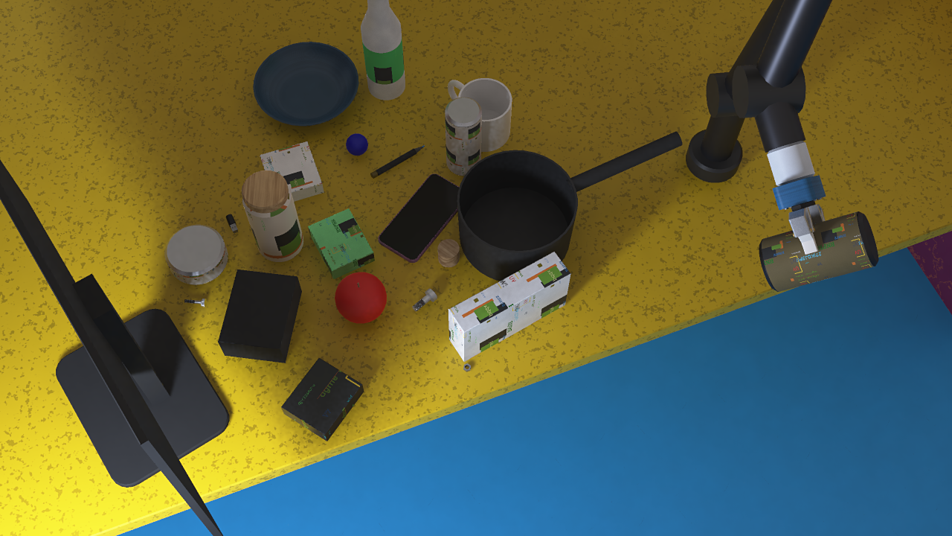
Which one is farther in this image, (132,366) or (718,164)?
(718,164)

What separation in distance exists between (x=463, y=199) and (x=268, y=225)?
0.933 feet

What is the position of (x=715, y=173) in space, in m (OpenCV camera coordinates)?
(0.359, -0.142, 1.615)

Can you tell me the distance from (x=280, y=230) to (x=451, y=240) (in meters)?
0.24

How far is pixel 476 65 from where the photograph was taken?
5.734ft

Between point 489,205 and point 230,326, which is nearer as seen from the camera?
point 230,326

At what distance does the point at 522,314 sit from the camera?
1478 millimetres

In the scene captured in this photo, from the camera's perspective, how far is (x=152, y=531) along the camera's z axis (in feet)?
6.62

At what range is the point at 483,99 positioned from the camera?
1677 millimetres

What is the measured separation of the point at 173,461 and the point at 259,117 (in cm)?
70.0

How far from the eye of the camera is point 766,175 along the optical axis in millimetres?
1650

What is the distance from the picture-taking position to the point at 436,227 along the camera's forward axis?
5.224ft

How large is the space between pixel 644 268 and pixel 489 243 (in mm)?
229

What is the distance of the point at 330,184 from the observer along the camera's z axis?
1.64 metres

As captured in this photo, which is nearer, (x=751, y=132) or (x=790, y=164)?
(x=790, y=164)

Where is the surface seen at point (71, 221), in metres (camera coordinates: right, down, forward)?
(-0.602, -0.069, 1.602)

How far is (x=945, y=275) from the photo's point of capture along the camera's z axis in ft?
7.28
